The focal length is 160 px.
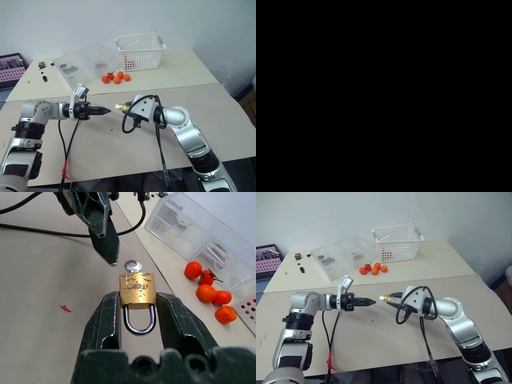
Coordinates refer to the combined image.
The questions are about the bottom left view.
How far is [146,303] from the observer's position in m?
0.10

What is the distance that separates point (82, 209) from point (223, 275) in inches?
16.88

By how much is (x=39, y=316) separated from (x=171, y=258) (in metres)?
0.35

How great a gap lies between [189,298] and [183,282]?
0.05 metres

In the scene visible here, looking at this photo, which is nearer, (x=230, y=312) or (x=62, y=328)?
(x=62, y=328)

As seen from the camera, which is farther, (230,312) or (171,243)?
(171,243)

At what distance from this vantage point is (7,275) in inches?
8.00

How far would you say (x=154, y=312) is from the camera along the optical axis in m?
0.10

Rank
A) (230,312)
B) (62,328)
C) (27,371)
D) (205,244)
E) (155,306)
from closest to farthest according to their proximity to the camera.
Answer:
(155,306) → (27,371) → (62,328) → (230,312) → (205,244)

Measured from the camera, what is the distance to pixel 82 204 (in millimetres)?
104

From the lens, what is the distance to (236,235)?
0.52m

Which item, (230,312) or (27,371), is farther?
(230,312)

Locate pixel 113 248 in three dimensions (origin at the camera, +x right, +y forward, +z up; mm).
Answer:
(-13, 160, 41)

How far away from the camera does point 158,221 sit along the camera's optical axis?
16.89 inches

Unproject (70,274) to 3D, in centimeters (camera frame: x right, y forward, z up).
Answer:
(-8.9, 25.0, 2.3)

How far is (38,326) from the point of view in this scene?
185 millimetres

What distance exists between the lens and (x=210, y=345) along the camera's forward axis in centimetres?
6.2

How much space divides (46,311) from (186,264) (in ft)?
1.22

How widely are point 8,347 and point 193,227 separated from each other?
0.43 meters

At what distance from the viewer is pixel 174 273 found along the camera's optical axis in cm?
39.4

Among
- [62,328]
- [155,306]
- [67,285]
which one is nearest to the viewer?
[155,306]

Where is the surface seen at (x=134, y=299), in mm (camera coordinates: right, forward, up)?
(5, 102, -7)
